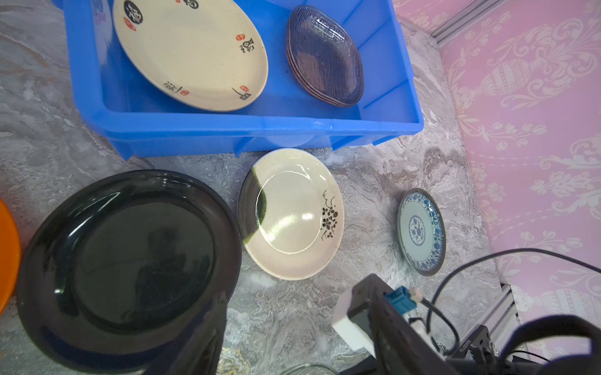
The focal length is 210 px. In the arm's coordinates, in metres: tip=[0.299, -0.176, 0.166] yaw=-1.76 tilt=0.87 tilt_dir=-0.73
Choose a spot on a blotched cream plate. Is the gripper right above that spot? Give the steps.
Blotched cream plate: pixel (192, 43)
Where the gripper would land: (224, 269)
Gap right in the image ~ -0.055 m
Gap up in the image ~ 0.228 m
Image right, in the arm's axes = (cos(yaw), sin(yaw)) = (cos(-1.76), sin(-1.76)) = (-0.188, -0.982)
Image up, in the arm's axes = (-sin(yaw), cos(yaw)) = (0.982, -0.188)
Move = gap right * image right + gap up * image up = -0.055 * (-0.188, -0.982) + 0.228 * (0.982, -0.188) = (0.234, 0.011) m
Target = tip + move = (0.299, -0.176) + (0.234, 0.011) = (0.533, -0.165) m
Distance to move = sqrt(0.234**2 + 0.011**2) = 0.234 m
Lined up (within 0.02 m)? 0.234 >= 0.02, so no
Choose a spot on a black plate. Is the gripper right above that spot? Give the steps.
Black plate: pixel (134, 253)
Where the gripper would land: (224, 269)
Gap right in the image ~ -0.075 m
Gap up in the image ~ 0.016 m
Image right, in the arm's axes = (cos(yaw), sin(yaw)) = (cos(-1.76), sin(-1.76)) = (-0.188, -0.982)
Image up, in the arm's axes = (-sin(yaw), cos(yaw)) = (0.982, -0.188)
Move = gap right * image right + gap up * image up = -0.075 * (-0.188, -0.982) + 0.016 * (0.982, -0.188) = (0.030, 0.071) m
Target = tip + move = (0.299, -0.176) + (0.030, 0.071) = (0.329, -0.105) m
Distance to move = sqrt(0.030**2 + 0.071**2) = 0.077 m
Lined up (within 0.02 m)? 0.077 >= 0.02, so no
